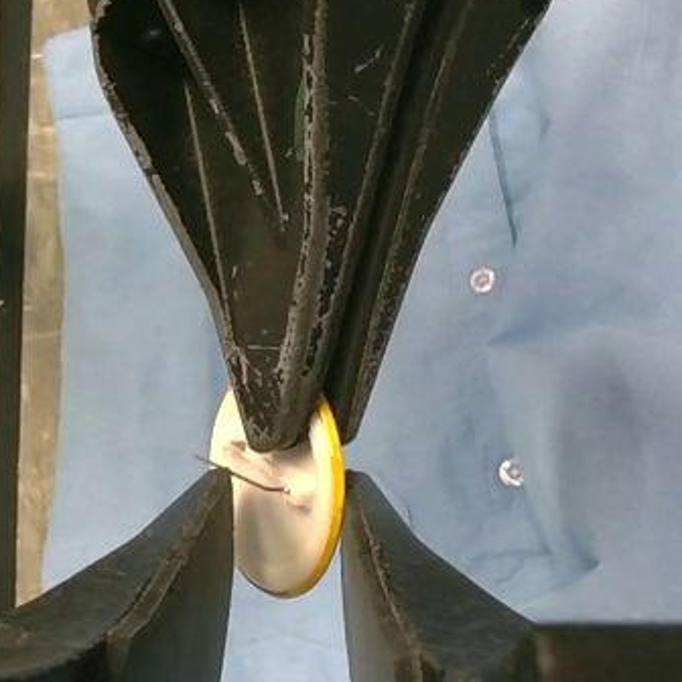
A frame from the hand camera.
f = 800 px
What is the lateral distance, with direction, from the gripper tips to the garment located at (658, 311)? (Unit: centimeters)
14.2 cm to the right
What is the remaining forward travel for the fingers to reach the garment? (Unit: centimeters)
14.5 cm
